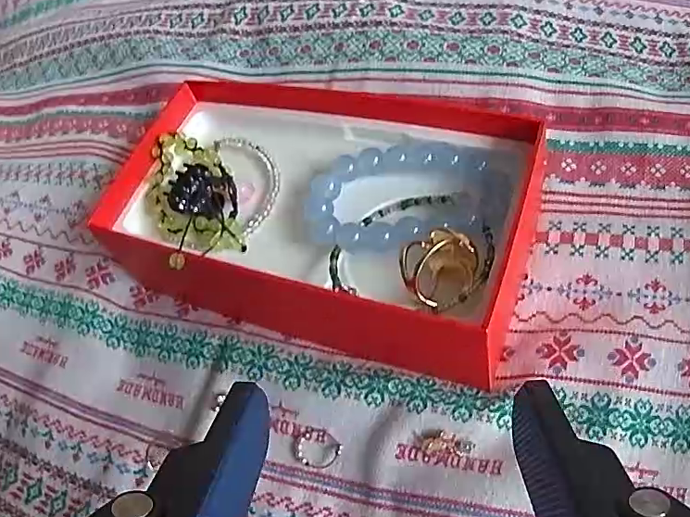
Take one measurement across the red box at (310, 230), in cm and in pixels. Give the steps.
Actual span: about 10.9 cm
Edge pixels: (285, 333), (344, 92)
Span in pixels = sqrt((344 - 285)^2 + (333 - 92)^2) = 248 px
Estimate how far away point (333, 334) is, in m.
0.223
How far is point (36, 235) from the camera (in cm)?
29.5
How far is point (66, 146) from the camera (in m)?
0.324
